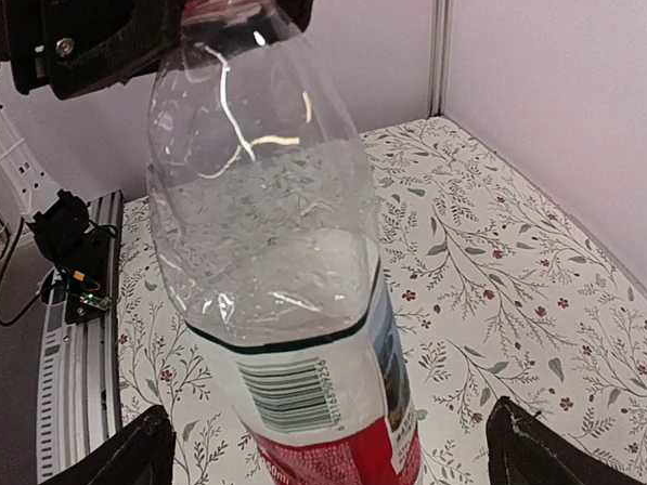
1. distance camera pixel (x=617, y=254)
45.4cm.
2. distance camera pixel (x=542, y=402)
33.0cm.
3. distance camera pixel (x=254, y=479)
30.8cm.
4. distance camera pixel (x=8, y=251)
56.3cm.
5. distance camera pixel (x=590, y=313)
39.5cm.
